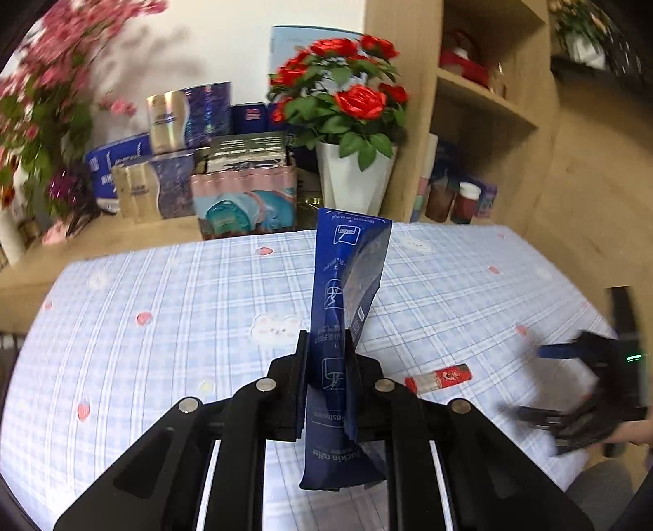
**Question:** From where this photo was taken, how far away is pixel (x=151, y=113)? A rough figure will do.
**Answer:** It's roughly 16 inches from the lens.

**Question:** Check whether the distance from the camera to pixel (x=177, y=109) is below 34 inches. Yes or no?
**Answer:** Yes.

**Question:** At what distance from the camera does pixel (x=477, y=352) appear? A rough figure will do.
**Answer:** About 11 inches.

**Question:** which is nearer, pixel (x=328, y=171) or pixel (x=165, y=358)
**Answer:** The closer one is pixel (x=165, y=358).

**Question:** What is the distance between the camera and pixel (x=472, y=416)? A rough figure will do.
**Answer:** 2 inches or so.

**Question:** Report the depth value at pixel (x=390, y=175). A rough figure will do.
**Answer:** Pixel (x=390, y=175) sits about 22 inches away.

